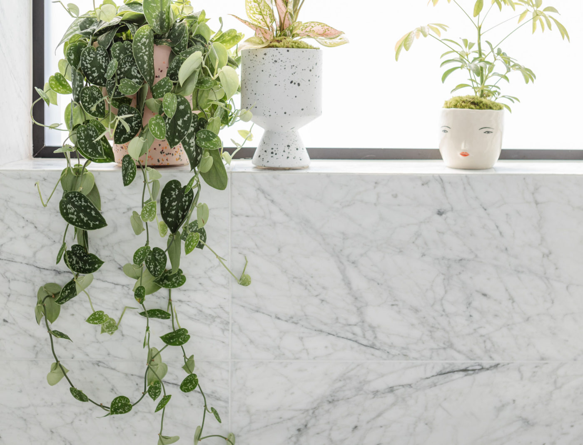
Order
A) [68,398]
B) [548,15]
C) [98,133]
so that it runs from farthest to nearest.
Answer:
[548,15]
[68,398]
[98,133]

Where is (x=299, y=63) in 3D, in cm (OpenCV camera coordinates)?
(2, -30, 87)

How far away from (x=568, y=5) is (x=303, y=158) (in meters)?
0.82

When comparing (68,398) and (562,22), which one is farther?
(562,22)

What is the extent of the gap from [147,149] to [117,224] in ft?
0.60

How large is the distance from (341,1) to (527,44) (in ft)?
1.58

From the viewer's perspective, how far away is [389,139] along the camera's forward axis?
119 cm

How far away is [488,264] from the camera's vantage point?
88 cm

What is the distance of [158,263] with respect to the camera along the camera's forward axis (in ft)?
2.55

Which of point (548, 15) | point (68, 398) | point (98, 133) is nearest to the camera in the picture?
point (98, 133)

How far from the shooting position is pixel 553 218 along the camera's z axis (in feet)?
2.86

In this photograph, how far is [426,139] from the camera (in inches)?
46.8

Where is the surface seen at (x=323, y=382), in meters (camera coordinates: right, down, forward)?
(0.06, 0.31, 0.90)

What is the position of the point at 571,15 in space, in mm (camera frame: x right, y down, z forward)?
(701, -518, 1151)

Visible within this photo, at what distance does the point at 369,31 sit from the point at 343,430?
91cm

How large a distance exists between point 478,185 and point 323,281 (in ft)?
1.12

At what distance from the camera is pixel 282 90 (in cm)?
87

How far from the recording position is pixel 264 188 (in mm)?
848

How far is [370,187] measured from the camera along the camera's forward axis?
2.80 feet

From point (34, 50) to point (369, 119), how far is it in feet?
2.66

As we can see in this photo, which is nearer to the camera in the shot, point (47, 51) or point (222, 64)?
point (222, 64)

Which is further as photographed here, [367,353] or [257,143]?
[257,143]

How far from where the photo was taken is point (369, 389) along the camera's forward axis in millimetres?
904
